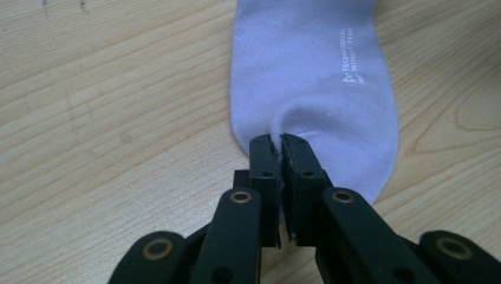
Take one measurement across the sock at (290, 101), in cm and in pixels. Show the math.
Real size ~ 7.6 cm
Edge pixels: (231, 101), (394, 101)
Size in pixels = 394 - 231 = 163 px
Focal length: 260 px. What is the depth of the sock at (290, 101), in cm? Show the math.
Distance from the camera = focal length * real size / size in pixels = 260 * 7.6 / 163 = 12.1 cm
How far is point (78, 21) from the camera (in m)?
0.15
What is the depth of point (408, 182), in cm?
11.3
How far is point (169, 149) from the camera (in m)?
0.12
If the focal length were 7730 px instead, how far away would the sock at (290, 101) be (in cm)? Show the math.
Distance from the camera = focal length * real size / size in pixels = 7730 * 7.6 / 163 = 360.4 cm
